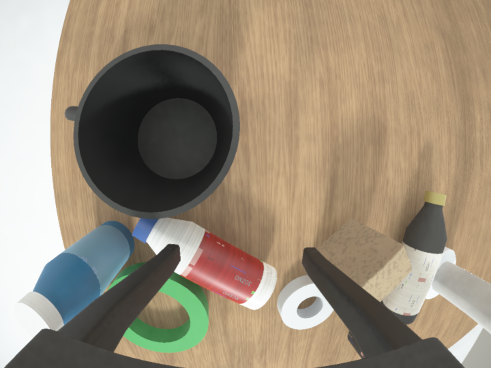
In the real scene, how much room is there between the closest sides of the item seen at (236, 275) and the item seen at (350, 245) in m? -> 0.047 metres.
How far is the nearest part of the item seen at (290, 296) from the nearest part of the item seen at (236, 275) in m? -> 0.036 metres.
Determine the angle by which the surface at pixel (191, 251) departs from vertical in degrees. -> 65 degrees.
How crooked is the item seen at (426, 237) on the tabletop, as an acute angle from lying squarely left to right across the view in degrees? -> 82 degrees.
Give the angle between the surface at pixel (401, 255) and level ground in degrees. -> 1 degree.
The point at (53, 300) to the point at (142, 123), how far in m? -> 0.159 metres.
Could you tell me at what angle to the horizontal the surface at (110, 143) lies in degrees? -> 85 degrees.
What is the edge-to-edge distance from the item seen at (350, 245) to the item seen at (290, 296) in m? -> 0.010 metres.
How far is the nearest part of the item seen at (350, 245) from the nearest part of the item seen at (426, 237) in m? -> 0.055 metres.
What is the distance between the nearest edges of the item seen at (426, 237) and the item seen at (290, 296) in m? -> 0.079 metres.
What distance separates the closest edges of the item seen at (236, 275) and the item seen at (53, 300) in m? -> 0.015 metres.
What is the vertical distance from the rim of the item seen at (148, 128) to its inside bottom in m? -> 0.086 metres.
